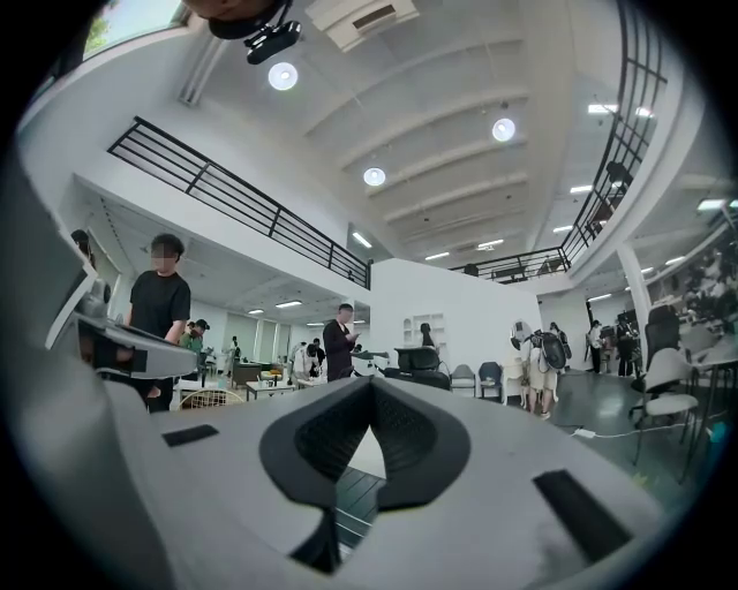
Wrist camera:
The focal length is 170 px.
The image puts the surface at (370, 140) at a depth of 3.97 meters.
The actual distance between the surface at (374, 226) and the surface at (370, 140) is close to 2.96 meters.
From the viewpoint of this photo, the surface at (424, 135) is 3.83 meters away.
